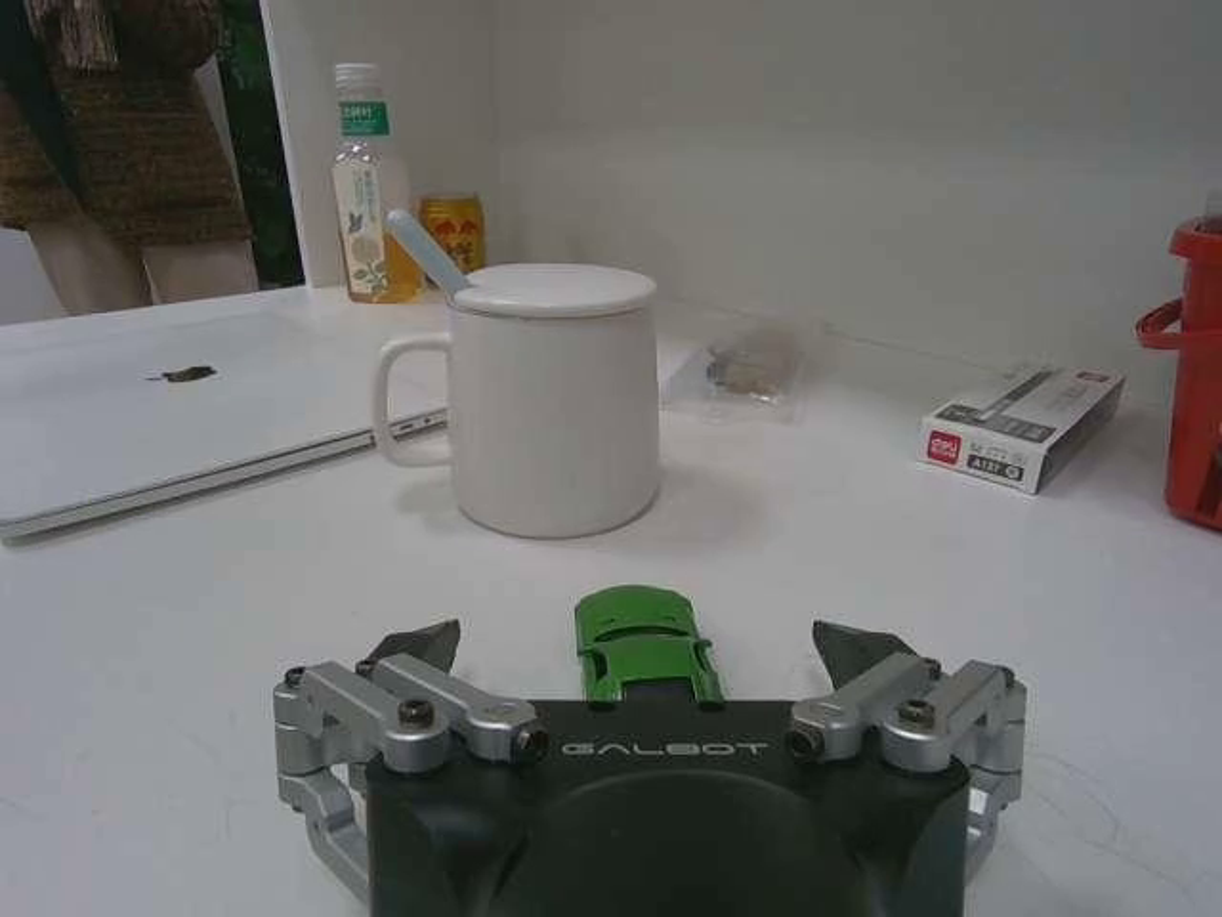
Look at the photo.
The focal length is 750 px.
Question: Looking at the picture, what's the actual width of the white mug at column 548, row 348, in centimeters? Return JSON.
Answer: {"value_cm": 11.4}

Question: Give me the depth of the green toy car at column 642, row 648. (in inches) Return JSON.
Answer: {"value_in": 7.9}

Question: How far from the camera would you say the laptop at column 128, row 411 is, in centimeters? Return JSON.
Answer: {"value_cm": 41.2}

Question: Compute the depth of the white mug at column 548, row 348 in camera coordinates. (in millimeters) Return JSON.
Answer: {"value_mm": 273}

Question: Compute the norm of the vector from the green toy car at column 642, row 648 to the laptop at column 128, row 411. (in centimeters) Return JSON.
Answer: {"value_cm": 35.4}

